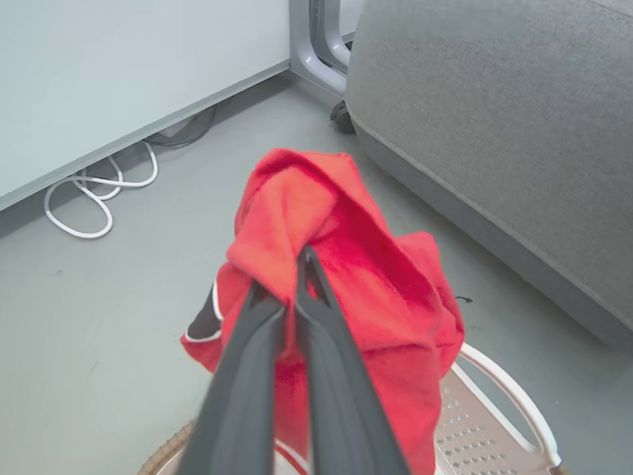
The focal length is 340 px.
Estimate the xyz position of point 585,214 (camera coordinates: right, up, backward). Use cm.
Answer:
(24.8, 2.2, -31.8)

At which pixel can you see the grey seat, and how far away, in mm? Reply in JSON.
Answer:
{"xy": [551, 145], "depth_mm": 312}

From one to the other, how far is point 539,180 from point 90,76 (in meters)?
0.565

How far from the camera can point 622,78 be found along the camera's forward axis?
256mm

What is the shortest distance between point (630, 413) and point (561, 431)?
0.094 meters

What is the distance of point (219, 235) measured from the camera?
52.9 centimetres

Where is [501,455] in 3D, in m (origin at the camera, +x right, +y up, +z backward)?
(0.154, -0.183, -0.287)

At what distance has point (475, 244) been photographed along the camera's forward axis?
525 mm

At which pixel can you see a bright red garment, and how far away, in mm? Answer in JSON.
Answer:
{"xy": [363, 299], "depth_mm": 102}

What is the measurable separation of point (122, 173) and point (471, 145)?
0.562 m

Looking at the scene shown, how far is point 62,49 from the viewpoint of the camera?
0.399m

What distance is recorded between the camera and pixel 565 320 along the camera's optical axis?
1.518 ft

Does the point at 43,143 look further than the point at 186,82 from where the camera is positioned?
No

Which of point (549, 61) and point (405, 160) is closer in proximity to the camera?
point (549, 61)

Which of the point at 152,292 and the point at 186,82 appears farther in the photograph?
the point at 186,82

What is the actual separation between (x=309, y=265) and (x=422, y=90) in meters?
0.366

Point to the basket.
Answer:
(501,402)

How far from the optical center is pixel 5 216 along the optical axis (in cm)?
53.3

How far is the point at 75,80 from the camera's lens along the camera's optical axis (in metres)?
0.432

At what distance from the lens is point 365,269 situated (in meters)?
0.108
